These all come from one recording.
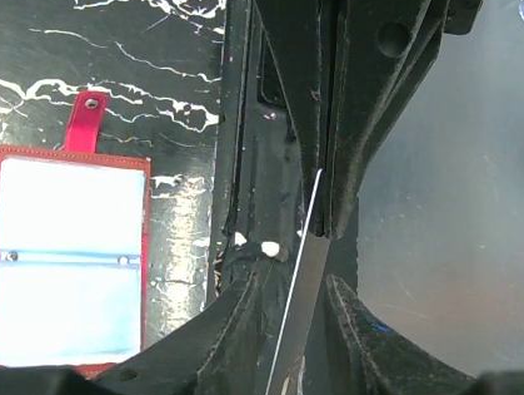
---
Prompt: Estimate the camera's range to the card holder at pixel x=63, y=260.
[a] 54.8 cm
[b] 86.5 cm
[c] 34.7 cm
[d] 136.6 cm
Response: c

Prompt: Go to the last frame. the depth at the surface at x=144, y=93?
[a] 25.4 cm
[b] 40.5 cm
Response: b

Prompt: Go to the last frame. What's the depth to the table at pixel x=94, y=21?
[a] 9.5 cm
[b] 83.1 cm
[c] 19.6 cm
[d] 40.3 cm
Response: d

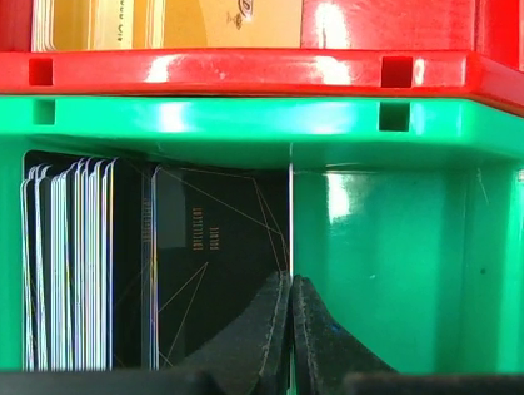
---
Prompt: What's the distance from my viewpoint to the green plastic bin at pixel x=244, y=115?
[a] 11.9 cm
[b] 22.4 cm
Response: a

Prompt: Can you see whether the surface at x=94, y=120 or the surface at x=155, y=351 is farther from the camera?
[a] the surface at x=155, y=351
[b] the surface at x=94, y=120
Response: a

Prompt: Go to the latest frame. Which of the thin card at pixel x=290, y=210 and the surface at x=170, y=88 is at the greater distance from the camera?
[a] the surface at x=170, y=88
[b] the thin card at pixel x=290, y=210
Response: b

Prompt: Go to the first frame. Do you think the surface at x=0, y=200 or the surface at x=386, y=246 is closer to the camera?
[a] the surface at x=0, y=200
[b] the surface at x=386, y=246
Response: a

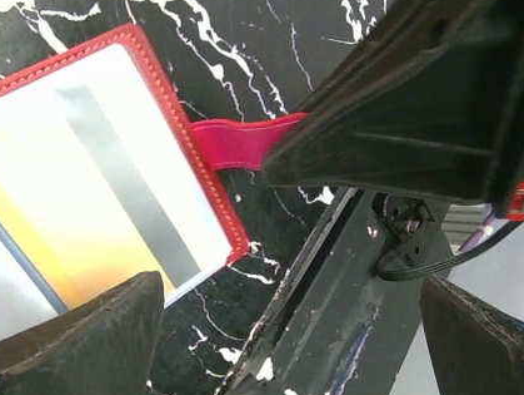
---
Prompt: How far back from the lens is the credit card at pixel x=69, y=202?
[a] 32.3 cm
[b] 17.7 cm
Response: b

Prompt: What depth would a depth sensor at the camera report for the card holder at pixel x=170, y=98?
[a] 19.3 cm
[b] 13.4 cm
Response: a

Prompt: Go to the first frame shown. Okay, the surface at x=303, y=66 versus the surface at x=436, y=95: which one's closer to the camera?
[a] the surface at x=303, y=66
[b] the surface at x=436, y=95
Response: a

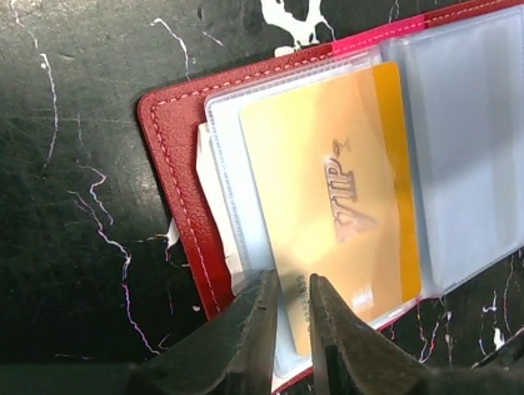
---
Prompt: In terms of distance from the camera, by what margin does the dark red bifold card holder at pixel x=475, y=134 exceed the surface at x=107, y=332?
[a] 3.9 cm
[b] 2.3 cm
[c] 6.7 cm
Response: a

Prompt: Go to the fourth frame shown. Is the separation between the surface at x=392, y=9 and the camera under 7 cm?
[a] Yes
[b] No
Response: b

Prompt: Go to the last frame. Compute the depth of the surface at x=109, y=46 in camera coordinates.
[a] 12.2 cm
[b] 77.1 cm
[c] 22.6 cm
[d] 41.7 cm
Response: a

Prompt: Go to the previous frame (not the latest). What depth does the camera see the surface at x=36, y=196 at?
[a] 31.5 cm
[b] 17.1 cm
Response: b

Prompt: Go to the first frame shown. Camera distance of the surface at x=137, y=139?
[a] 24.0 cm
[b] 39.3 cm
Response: b

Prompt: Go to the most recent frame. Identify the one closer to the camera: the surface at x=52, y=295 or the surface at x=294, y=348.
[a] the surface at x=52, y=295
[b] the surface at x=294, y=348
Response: a

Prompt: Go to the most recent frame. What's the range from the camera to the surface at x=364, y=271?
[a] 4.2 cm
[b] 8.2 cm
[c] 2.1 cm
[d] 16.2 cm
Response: d

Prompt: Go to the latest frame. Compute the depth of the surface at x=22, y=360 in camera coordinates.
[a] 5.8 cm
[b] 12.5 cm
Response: b

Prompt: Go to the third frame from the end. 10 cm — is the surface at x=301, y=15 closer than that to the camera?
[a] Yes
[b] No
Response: b

